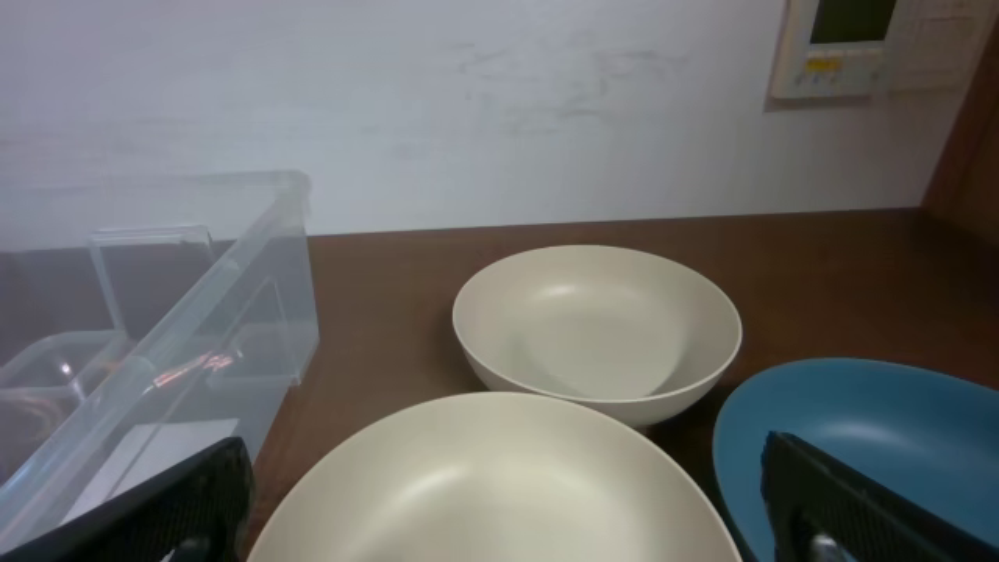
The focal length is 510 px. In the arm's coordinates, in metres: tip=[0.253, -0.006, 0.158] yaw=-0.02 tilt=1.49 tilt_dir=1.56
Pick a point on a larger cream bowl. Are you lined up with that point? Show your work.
Larger cream bowl: at (500, 484)
Spot straight below the gripper: below the image
Offset right in the image ≈ -0.004 m
Offset up in the image ≈ 0.126 m
Image right, in the arm's axes = (cos(yaw), sin(yaw)) = (cos(-0.02), sin(-0.02)) = (1.000, -0.020)
Image up, in the arm's axes = (-sin(yaw), cos(yaw)) = (0.020, 1.000)
Move = offset right * image right + offset up * image up = -0.004 * (1.000, -0.020) + 0.126 * (0.020, 1.000) = (-0.001, 0.126) m
New position = tip + move = (0.253, -0.006) + (-0.001, 0.126) = (0.252, 0.120) m
Distance to move = sqrt((-0.001)^2 + 0.126^2) = 0.126 m
Lined up (within 0.02 m)? 0.126 >= 0.02, so no
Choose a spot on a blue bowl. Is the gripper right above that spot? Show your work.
Blue bowl: at (874, 430)
Spot straight below the gripper: below the image
Offset right in the image ≈ 0.225 m
Offset up in the image ≈ 0.160 m
Image right, in the arm's axes = (cos(yaw), sin(yaw)) = (cos(-0.02), sin(-0.02)) = (1.000, -0.020)
Image up, in the arm's axes = (-sin(yaw), cos(yaw)) = (0.020, 1.000)
Move = offset right * image right + offset up * image up = 0.225 * (1.000, -0.020) + 0.160 * (0.020, 1.000) = (0.228, 0.155) m
New position = tip + move = (0.253, -0.006) + (0.228, 0.155) = (0.481, 0.149) m
Distance to move = sqrt(0.228^2 + 0.155^2) = 0.276 m
Lined up (within 0.02 m)? 0.276 >= 0.02, so no
